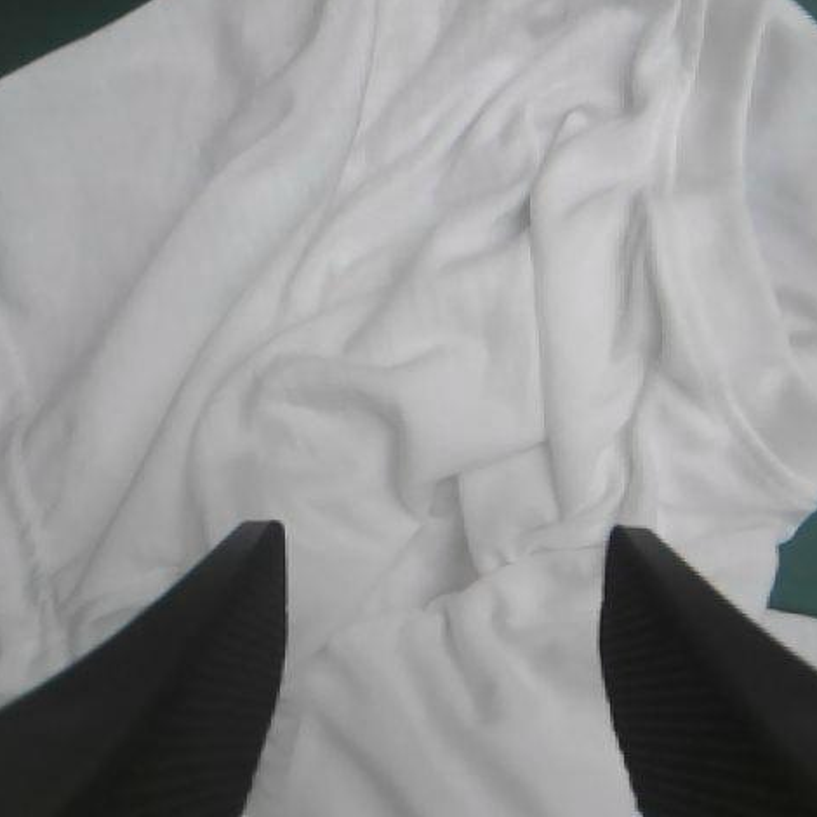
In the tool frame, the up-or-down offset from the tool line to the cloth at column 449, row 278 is 1.3 centimetres up.
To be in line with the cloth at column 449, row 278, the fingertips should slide 0.2 centimetres to the right.
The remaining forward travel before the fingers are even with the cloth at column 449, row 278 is 11.8 centimetres.
